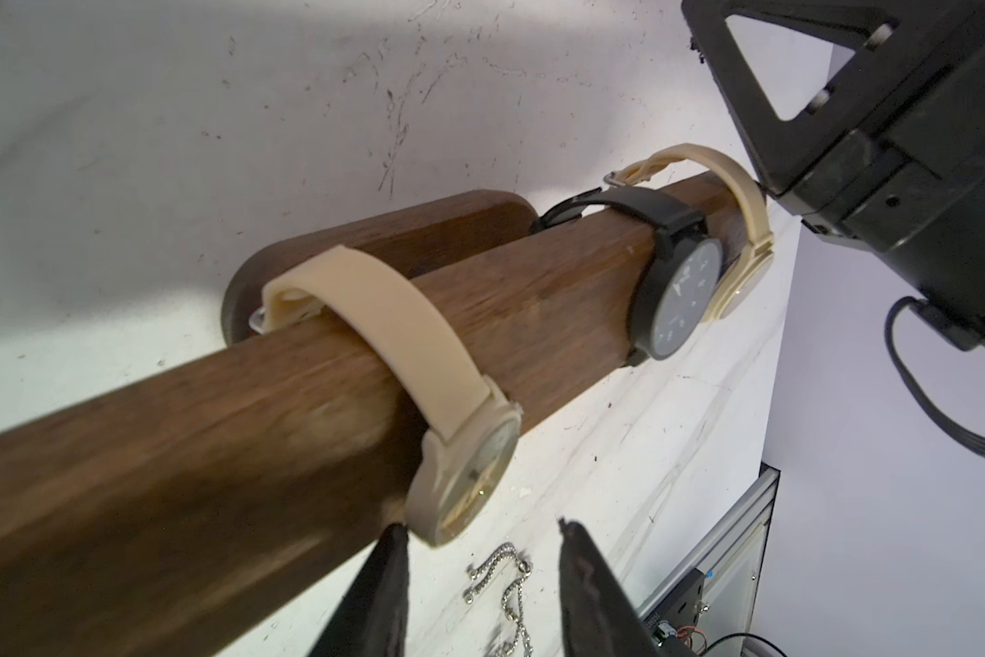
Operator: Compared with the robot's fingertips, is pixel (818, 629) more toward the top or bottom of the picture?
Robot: Pixel (818, 629) is nearer the bottom of the picture than the robot's fingertips.
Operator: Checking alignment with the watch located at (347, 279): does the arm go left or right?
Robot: Relative to my fingers, the watch located at (347, 279) is on my left.
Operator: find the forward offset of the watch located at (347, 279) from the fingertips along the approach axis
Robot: Moving straight along its axis, the tool tip reaches the level of the watch located at (347, 279) after 14 millimetres.
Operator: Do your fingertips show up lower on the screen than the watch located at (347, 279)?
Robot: Yes.
